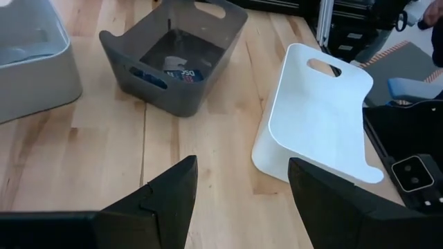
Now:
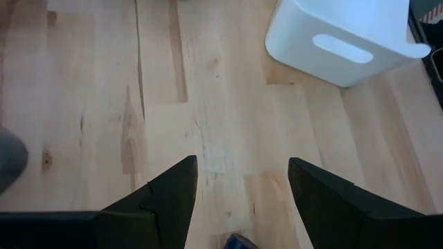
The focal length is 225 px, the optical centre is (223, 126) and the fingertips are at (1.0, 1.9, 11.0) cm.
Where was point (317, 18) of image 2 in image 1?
[291, 150]
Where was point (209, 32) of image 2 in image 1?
[204, 146]
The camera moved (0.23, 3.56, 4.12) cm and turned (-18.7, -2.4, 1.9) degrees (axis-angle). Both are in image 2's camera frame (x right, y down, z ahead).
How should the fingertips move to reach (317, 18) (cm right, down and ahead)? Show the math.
Match in image 1: (291, 150)
Lens distortion: small
With the camera's turn undone = (291, 150) rotated by (18.7, 2.4, -1.9) degrees = (303, 73)
Shift in y = 73 − 18 = 55 px
Pixels from centre = 73 − 126 = -53 px
Depth = (focal length × move down − pixels from centre × move ahead) / shift = (225 × 3.56 − (-53) × 4.12) / 55 = (801 − (-218.36)) / 55 = 1019.36 / 55 = 18.5 cm
Right of the camera = (x − centre x) × depth / focal length = (317 − 223) × 18.5 / 225 = 7.7 cm
Down from the camera = (y − centre y) × depth / focal length = (18 − 126) × 18.5 / 225 = -8.9 cm
From the fingertips = (right, down, depth) − fingertips = (7.7, -8.9, 18.5) − (1.0, 1.9, 11.0) = (6.7, -10.8, 7.5) cm
Between the fingers? no
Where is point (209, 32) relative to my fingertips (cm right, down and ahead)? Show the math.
Match in image 1: (204, 146)
Lens distortion: small
With the camera's turn undone = (204, 146) rotated by (18.7, 2.4, -1.9) degrees = (213, 72)
Shift in y = 72 − 32 = 40 px
Pixels from centre = 72 − 126 = -54 px
Depth = (focal length × move down − pixels from centre × move ahead) / shift = (225 × 3.56 − (-54) × 4.12) / 40 = (801 − (-222.48)) / 40 = 1023.48 / 40 = 25.6 cm
Right of the camera = (x − centre x) × depth / focal length = (209 − 223) × 25.6 / 225 = -1.6 cm
Down from the camera = (y − centre y) × depth / focal length = (32 − 126) × 25.6 / 225 = -10.7 cm
From the fingertips = (right, down, depth) − fingertips = (-1.6, -10.7, 25.6) − (1.0, 1.9, 11.0) = (-2.6, -12.6, 14.6) cm
Between the fingers? no
